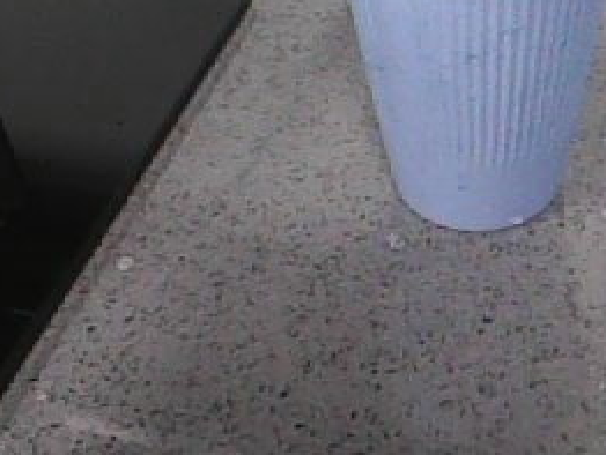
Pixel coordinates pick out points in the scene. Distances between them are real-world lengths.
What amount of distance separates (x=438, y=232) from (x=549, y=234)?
0.115ft

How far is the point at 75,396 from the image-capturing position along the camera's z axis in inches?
13.29

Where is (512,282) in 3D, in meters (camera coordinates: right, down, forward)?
(0.064, 0.017, 0.347)

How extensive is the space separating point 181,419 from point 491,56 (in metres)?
0.134

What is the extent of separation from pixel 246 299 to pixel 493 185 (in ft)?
0.277

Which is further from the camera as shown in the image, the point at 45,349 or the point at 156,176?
the point at 156,176

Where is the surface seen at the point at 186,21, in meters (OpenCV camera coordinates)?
(-0.047, -0.083, 0.454)

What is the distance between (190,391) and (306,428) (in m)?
0.037

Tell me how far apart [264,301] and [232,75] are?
0.393 ft

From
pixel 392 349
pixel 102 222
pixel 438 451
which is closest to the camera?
pixel 438 451

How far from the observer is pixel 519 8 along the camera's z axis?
0.929 ft

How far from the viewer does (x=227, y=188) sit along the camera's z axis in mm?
394

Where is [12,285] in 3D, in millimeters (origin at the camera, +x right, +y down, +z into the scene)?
(-92, 18, 364)

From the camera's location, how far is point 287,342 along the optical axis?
0.342 meters

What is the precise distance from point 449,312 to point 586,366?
0.139 ft

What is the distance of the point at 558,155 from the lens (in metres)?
0.347

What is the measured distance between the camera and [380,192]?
38.2 cm

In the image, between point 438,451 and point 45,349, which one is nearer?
point 438,451

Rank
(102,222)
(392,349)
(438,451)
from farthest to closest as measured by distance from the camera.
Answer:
(102,222)
(392,349)
(438,451)

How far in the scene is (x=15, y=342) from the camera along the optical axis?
347 millimetres

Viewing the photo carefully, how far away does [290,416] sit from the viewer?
12.73 inches

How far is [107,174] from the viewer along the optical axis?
39.5 cm
